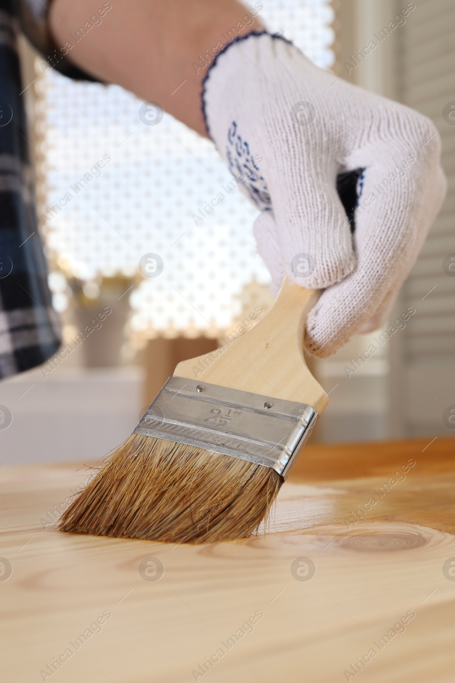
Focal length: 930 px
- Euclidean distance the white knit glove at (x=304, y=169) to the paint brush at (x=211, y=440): 136 millimeters
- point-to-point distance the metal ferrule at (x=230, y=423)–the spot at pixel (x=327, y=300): 85 millimeters
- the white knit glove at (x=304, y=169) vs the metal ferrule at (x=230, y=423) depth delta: 59 millimeters
